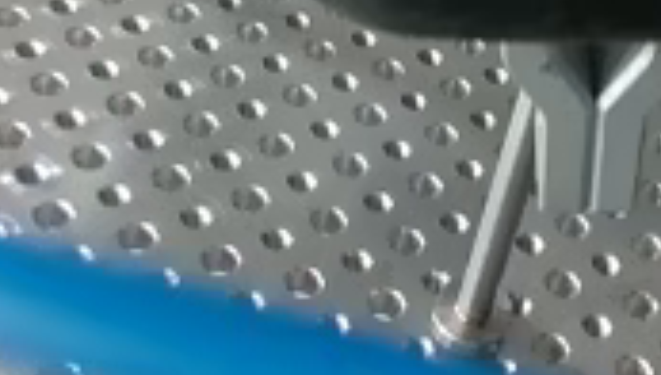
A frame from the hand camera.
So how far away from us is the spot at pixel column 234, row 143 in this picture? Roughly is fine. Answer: 12 in
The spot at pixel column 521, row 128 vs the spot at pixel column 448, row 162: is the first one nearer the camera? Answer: Yes
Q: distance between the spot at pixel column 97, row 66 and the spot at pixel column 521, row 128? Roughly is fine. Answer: 6 in
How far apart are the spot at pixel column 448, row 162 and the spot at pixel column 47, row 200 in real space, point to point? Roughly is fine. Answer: 4 in
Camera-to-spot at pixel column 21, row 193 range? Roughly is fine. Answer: 11 in
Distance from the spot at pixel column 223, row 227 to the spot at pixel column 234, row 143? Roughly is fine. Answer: 1 in
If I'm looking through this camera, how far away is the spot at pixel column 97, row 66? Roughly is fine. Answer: 13 in
